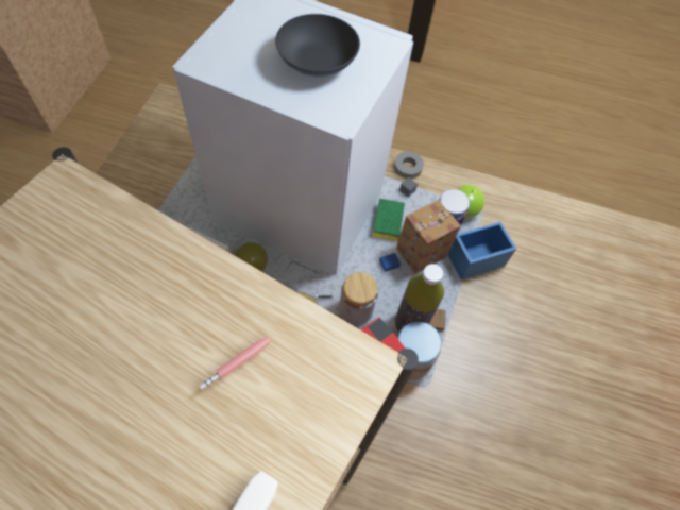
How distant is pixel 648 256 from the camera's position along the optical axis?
3.854ft

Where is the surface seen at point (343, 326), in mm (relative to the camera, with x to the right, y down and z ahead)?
(3, 50, 378)

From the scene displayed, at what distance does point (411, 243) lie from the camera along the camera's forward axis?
1.066 m

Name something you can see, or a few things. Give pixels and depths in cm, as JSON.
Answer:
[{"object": "plug", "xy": [237, 361], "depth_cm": 35.4}, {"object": "jar", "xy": [358, 299], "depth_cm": 96.3}, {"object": "bottle", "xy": [421, 298], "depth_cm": 91.1}]

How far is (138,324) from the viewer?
370mm

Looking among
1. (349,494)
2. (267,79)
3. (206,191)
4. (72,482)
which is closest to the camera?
(72,482)

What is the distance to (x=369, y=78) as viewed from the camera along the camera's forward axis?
0.812 metres

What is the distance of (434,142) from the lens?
2263mm

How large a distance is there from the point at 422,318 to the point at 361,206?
247 millimetres

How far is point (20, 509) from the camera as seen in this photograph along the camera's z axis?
0.310 m

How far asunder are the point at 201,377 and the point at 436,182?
3.189 ft

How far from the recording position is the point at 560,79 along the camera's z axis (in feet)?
8.218

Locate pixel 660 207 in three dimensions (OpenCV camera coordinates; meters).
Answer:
(1.287, -0.190, 2.165)

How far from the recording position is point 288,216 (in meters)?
0.991

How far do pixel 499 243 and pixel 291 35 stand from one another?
1.947ft

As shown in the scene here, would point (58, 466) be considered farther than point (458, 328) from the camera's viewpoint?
No

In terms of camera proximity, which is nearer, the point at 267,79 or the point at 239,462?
the point at 239,462

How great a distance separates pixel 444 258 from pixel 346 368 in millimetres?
806
